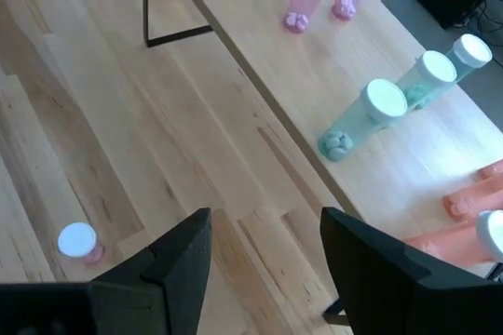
Input: I'd like to know the width of the white cap at (x=78, y=234). I need it in inches.
Output: 1.1
Input: From this vantage point, how far off is the white cap at (x=78, y=234), in inches?
Output: 9.2
